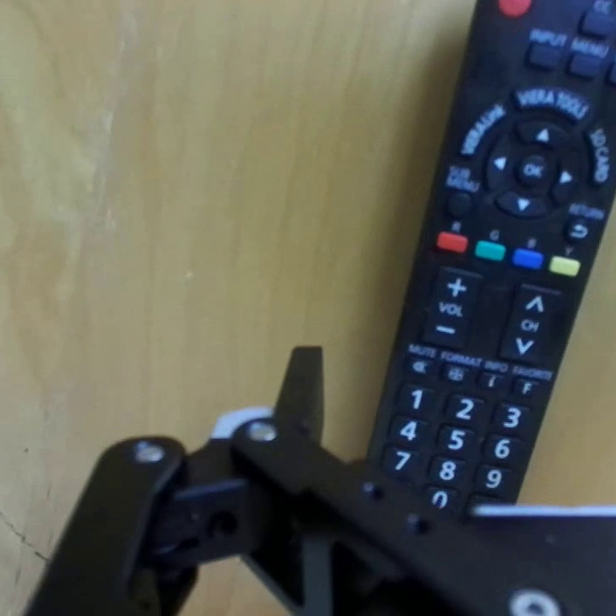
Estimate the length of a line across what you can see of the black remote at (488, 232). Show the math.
Physical span ≈ 4.9 cm
Edge pixels: (427, 213), (591, 265)
Span in pixels = √((591 − 427)² + (265 − 213)²) = 172 px
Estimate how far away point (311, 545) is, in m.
0.095
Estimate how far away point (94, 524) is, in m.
0.091
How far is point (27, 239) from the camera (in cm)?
19.6
